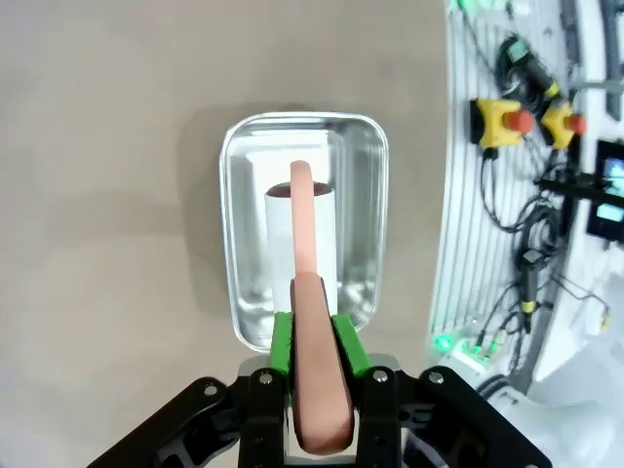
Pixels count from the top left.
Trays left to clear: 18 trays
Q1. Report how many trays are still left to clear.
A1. 18 trays

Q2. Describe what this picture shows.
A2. A gripper with green fingertips is at a pink handle above a white roll in a metal tray, with cables and yellow button boxes off to the right.

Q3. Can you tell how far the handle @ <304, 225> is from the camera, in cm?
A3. 17.8

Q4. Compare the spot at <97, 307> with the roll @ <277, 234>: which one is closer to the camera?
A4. roll @ <277, 234>

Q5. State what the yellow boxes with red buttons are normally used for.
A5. stopping a machine in an emergency

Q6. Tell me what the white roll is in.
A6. a shiny metal tray

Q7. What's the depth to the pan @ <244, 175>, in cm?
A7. 28.9

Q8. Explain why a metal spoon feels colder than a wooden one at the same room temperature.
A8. Metal conducts heat away from your hand faster than wood does.

